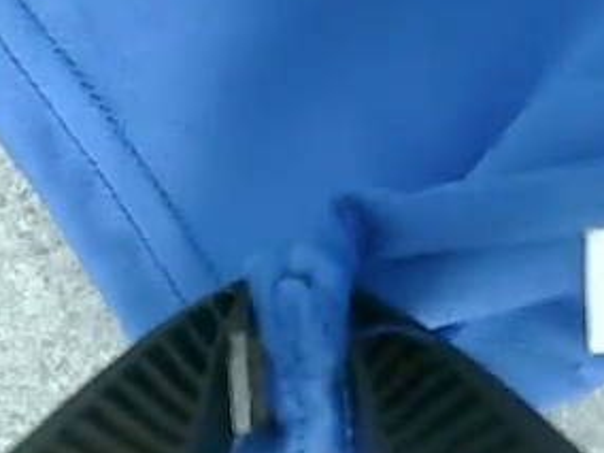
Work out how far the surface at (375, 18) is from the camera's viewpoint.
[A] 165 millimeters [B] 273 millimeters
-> A
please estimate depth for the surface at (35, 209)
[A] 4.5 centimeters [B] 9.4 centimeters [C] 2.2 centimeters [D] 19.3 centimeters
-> D
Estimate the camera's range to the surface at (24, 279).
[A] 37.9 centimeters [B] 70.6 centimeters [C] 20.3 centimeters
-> C
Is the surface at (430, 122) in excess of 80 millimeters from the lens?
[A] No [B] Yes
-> B
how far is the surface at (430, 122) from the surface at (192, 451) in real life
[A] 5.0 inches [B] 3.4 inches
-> B
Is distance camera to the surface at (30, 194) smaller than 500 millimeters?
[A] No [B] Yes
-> B
